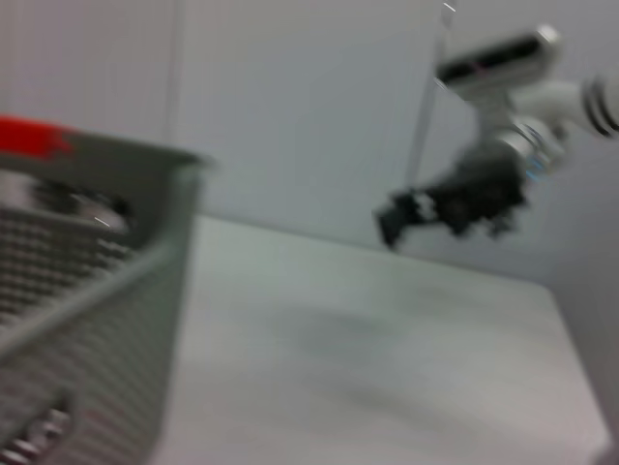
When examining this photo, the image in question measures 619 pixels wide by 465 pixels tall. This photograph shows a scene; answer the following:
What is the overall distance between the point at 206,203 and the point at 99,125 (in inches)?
7.73

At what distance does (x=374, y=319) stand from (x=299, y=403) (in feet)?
0.638

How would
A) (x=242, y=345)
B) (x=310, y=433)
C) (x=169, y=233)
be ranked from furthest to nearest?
(x=242, y=345), (x=310, y=433), (x=169, y=233)

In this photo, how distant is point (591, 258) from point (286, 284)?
1.442 ft

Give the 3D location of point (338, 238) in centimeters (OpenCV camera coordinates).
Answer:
(5.4, 0.4, 90.1)

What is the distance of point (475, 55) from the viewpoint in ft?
1.676

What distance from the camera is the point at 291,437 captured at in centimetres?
41.4

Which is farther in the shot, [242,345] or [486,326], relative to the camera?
[486,326]

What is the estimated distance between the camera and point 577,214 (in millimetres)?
815

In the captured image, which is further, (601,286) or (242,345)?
(601,286)

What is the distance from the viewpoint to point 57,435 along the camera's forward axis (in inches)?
9.47

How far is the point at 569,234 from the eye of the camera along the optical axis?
82.4 centimetres

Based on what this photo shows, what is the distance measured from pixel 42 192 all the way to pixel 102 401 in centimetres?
31.2

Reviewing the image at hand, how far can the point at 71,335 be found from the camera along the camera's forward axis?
0.233m

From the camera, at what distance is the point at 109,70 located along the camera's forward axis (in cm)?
86.4

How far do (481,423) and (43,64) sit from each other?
0.786 m

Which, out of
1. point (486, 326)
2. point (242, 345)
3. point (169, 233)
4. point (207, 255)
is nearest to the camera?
point (169, 233)

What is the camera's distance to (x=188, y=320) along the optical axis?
0.569 meters

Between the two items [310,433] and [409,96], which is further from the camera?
[409,96]

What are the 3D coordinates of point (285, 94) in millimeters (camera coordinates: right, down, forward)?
(-26, -207, 862)

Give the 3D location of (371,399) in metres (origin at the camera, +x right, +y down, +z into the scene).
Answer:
(0.055, 0.131, 0.475)

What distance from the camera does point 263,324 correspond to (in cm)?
58.3

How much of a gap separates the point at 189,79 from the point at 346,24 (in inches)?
9.85
